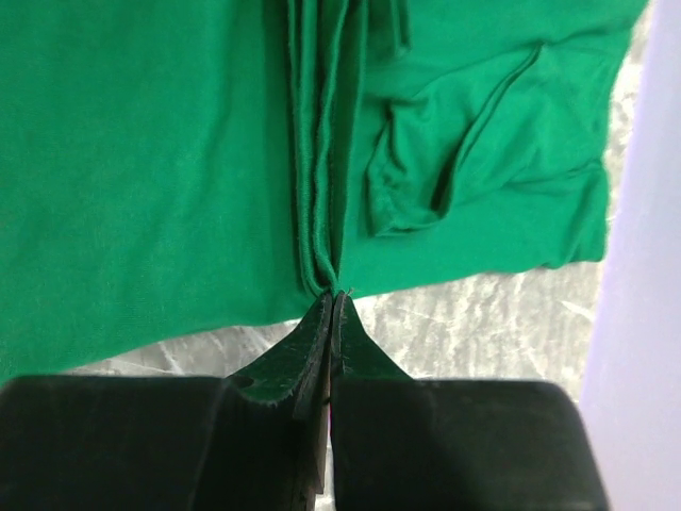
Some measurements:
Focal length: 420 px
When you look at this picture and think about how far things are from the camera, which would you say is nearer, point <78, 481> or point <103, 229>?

point <78, 481>

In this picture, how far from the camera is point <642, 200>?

approx. 35.4 centimeters

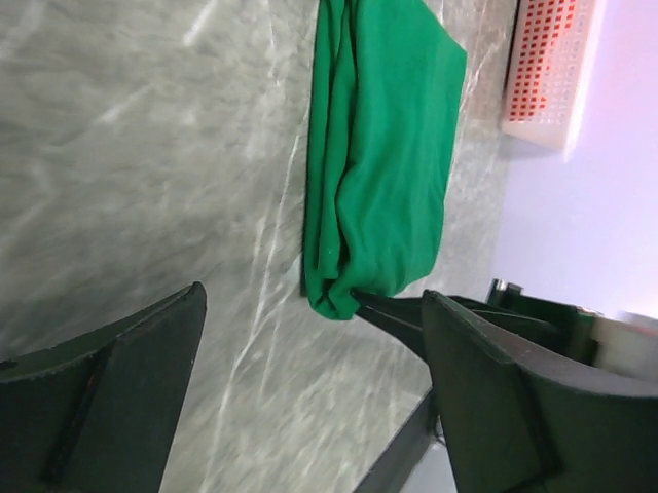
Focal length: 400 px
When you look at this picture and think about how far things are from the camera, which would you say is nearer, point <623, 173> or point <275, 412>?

point <275, 412>

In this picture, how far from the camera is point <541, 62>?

approx. 57.4 centimeters

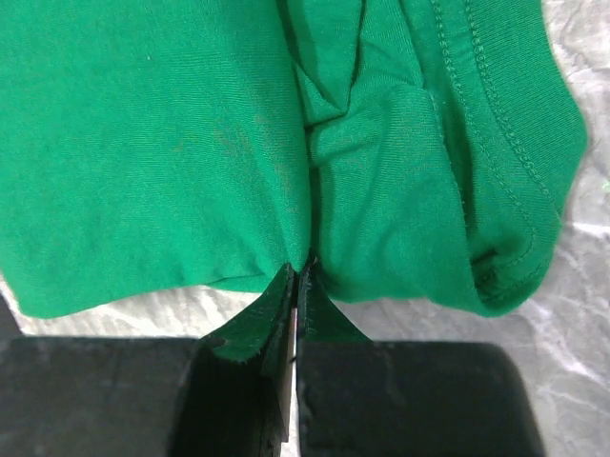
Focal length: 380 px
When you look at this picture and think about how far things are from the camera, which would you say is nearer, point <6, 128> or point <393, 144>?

point <393, 144>

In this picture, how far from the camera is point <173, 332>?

approx. 20.8 centimeters

